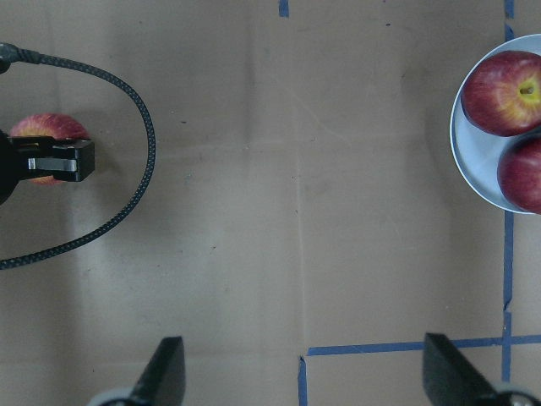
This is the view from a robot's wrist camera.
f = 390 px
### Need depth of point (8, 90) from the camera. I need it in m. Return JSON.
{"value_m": 0.426}

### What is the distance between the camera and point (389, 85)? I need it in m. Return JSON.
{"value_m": 0.421}

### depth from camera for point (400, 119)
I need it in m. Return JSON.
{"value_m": 0.424}

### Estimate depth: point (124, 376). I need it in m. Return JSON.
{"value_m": 0.456}

